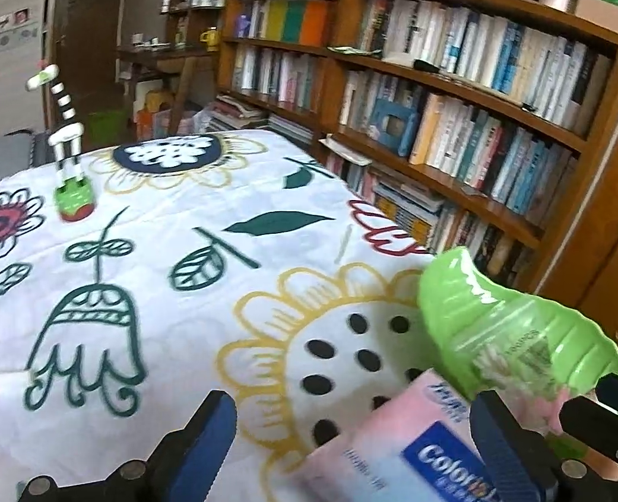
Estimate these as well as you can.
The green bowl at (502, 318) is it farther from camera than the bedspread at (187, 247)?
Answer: no
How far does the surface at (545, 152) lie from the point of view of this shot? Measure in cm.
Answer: The camera is 69 centimeters from the surface at (545, 152).
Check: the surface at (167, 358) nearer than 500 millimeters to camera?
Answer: yes
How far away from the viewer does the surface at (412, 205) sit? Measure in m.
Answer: 1.05 meters, roughly.
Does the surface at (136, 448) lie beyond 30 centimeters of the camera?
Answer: no
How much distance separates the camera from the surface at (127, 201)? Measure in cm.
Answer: About 36 centimeters from the camera.
